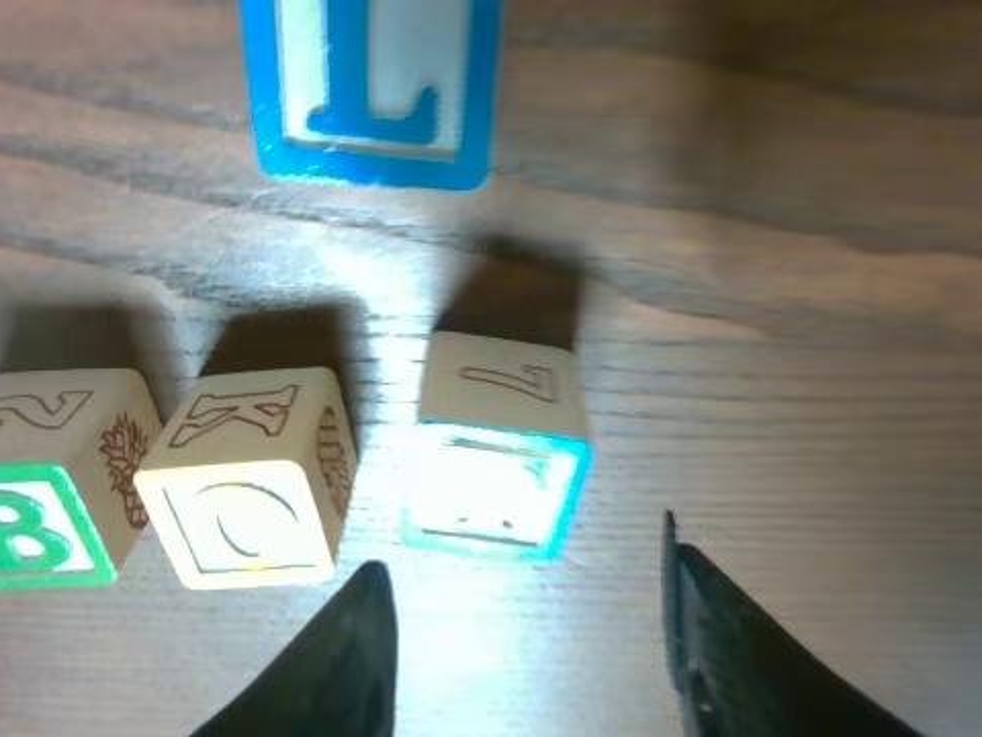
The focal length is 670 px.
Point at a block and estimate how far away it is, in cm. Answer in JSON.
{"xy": [13, 484], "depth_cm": 11.2}
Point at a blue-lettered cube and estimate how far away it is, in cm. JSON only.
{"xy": [504, 453], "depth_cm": 11.1}
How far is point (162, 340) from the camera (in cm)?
13.2
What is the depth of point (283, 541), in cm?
12.1
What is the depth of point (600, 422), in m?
0.147
